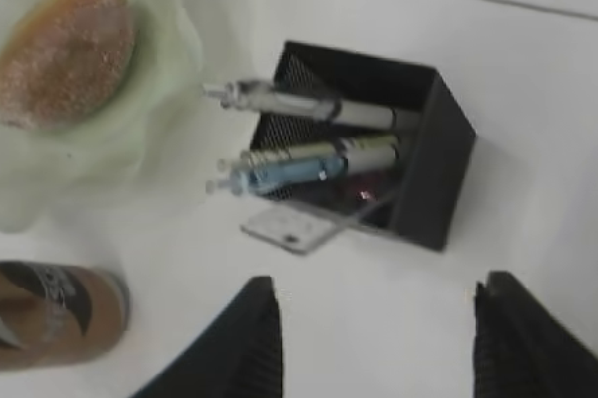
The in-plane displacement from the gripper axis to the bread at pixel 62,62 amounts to 180 millimetres to the left and 41 millimetres down.
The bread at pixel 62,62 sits 396 millimetres from the camera.
